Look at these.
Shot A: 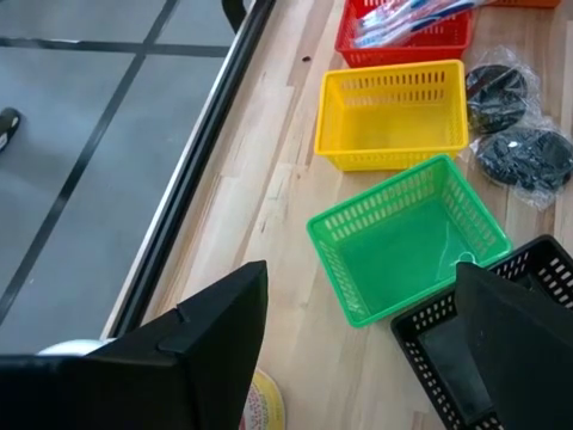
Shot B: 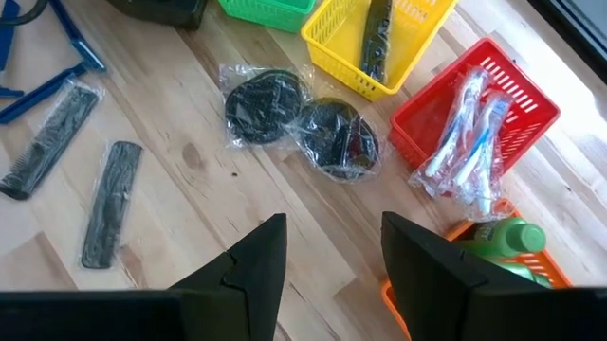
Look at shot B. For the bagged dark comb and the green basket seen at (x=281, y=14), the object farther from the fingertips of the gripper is the bagged dark comb.
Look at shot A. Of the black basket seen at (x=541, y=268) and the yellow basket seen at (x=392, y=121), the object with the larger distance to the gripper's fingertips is the yellow basket.
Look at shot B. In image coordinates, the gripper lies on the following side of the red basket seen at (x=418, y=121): left.
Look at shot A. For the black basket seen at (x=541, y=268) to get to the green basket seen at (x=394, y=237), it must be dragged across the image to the left.
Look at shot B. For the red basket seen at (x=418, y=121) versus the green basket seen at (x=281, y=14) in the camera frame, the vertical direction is down.
